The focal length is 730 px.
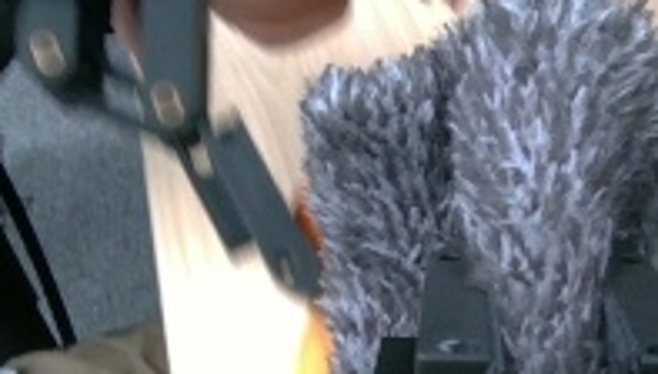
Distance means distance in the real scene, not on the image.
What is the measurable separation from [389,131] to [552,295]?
0.102 feet

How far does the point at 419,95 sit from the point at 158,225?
24.2cm

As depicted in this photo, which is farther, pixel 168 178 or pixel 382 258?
pixel 168 178

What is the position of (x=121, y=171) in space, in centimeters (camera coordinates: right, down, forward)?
(-36.2, -2.3, 139.1)

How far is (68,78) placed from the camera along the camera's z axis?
14.4cm

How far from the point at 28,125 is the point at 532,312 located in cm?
158.6

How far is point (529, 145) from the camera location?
84mm

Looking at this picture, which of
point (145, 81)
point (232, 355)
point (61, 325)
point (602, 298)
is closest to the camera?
point (602, 298)

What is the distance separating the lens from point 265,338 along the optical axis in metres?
0.27

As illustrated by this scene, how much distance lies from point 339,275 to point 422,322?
0.02 metres

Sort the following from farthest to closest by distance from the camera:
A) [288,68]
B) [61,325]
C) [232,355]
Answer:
[61,325], [288,68], [232,355]

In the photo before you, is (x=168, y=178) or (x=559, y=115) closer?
(x=559, y=115)

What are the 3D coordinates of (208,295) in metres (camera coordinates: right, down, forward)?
(-0.045, 0.042, 0.290)

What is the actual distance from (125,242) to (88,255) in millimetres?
61

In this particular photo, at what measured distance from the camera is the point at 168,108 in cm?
14.7

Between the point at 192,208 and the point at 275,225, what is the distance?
0.19 meters

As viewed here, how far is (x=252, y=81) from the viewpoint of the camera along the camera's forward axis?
1.233 feet

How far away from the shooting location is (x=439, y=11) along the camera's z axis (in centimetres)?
38.3

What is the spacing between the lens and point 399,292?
95 millimetres

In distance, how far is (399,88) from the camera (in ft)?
0.32

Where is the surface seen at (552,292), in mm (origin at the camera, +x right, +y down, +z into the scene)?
(25, 12, 79)

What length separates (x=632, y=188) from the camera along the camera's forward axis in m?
0.09
